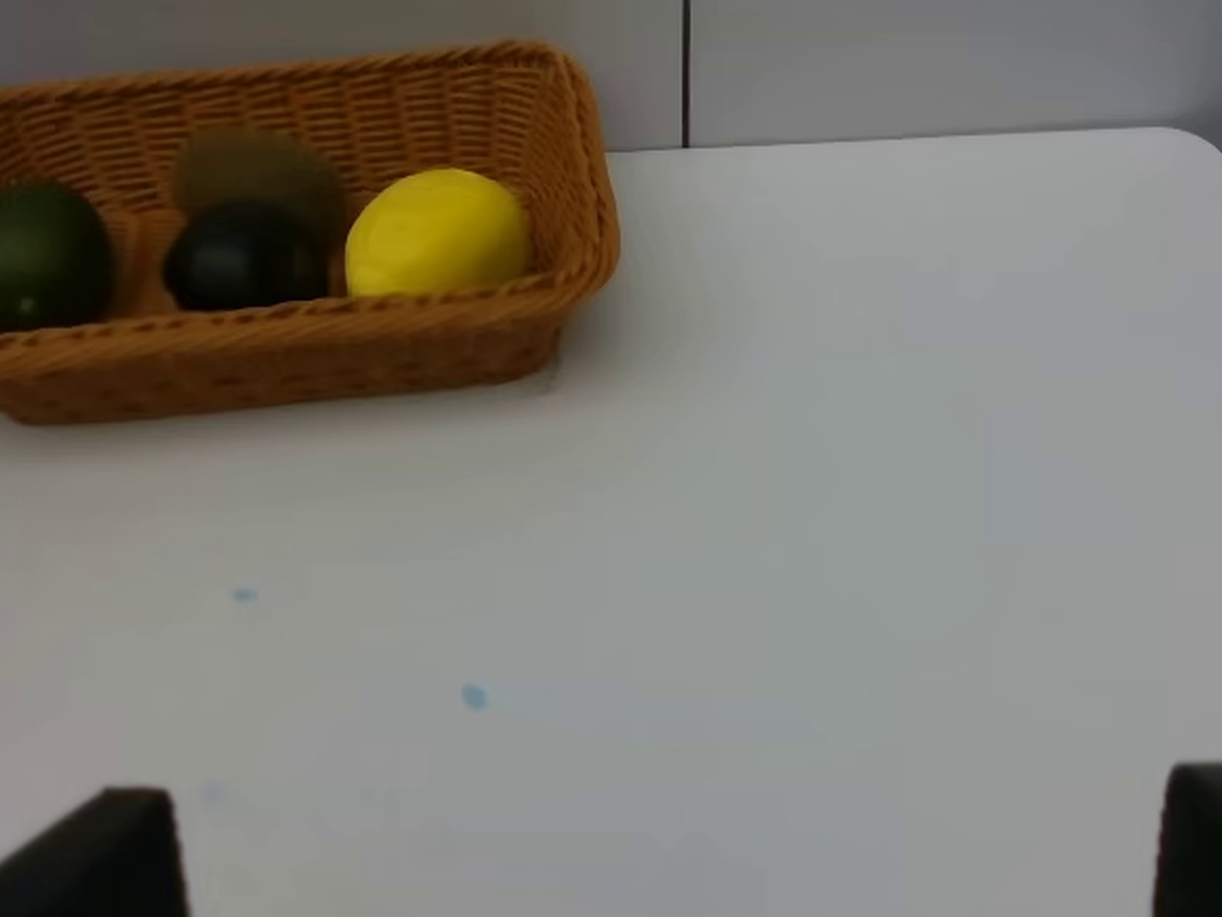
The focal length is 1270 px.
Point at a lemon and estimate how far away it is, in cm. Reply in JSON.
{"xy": [441, 231], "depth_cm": 51.6}
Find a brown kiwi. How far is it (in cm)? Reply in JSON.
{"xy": [229, 164], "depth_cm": 58.4}
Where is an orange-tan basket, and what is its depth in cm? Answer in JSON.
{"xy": [507, 111], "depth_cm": 62.4}
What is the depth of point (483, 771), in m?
0.430
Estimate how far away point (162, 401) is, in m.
0.528
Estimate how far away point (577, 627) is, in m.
0.469
